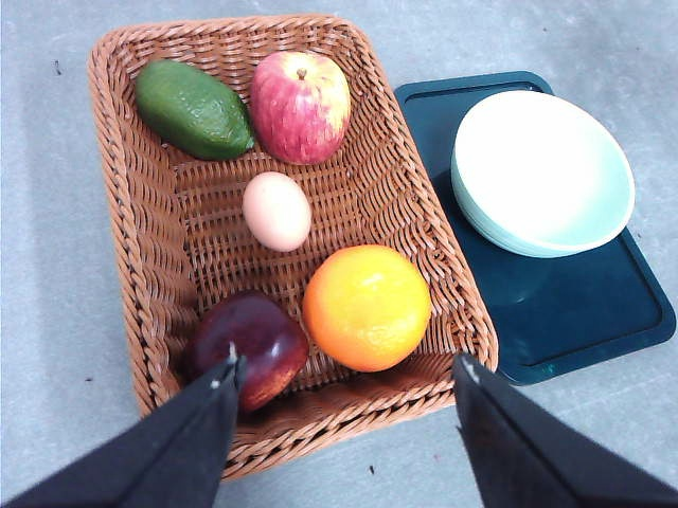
I need the width of the orange.
about 7.4 cm
I need the width of the red apple near (300, 105).
about 6.8 cm
I need to know which of the dark maroon apple near (248, 320) and the red apple near (300, 105) is farther from the camera.
the red apple
